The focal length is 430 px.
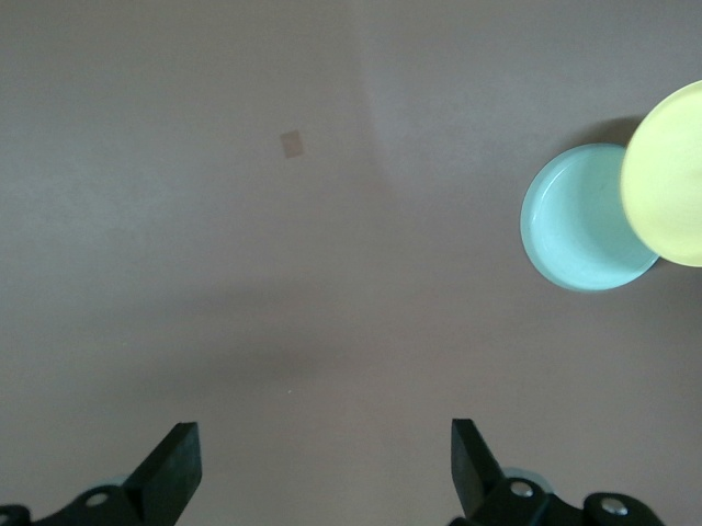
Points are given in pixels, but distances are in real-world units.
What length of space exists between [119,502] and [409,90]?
0.49 m

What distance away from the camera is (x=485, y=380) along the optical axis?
1.807 ft

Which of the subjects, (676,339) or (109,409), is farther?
(109,409)

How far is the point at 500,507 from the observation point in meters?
0.10

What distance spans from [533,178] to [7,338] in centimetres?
71.0

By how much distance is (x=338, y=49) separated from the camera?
49.4cm

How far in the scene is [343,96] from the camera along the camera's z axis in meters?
0.50

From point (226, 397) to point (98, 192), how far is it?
0.31 meters

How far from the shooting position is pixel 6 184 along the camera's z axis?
0.53m

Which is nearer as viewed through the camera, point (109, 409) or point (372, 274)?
point (372, 274)

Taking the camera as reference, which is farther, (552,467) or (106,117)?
(552,467)

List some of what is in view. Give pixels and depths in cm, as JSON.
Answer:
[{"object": "green plate", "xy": [576, 218], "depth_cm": 49.7}]

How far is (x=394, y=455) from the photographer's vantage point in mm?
570

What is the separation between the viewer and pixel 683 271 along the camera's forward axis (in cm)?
52.2

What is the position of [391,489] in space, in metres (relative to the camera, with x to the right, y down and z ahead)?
(0.050, 0.303, 0.578)

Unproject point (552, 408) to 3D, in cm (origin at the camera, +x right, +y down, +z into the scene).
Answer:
(25.9, 18.4, 55.4)

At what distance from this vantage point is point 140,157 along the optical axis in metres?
0.52

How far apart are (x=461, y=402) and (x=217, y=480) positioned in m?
0.35
